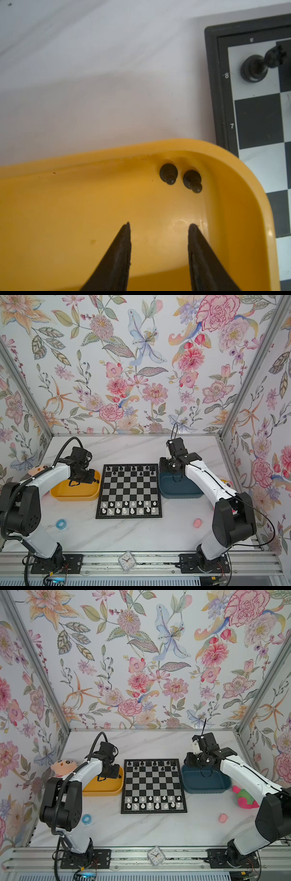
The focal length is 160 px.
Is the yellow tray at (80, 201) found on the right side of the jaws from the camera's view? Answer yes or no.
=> no
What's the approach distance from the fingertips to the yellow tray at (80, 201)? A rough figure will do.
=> 0.05 m
